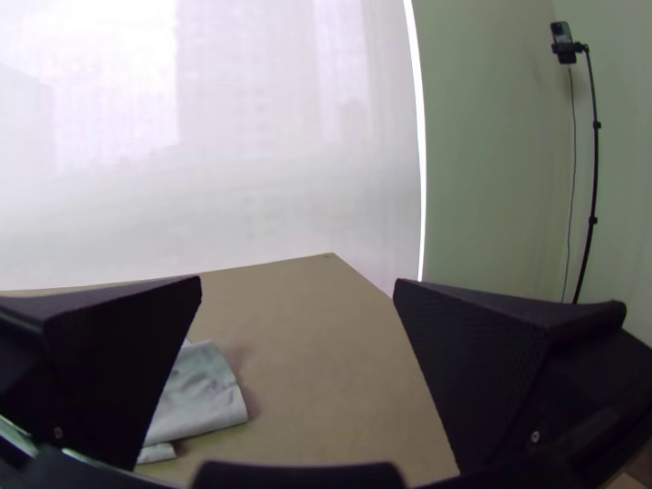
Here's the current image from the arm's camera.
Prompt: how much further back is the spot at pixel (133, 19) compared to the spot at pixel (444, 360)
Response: 303 millimetres

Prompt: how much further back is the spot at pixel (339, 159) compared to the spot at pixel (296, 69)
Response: 87 millimetres

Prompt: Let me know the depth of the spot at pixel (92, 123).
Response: 418 millimetres

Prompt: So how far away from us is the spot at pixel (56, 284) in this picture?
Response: 452 millimetres

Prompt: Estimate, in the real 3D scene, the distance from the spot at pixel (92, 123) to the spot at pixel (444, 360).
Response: 619 millimetres

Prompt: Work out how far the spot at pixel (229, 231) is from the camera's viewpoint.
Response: 573 millimetres

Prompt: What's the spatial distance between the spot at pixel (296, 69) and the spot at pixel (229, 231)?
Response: 346 millimetres

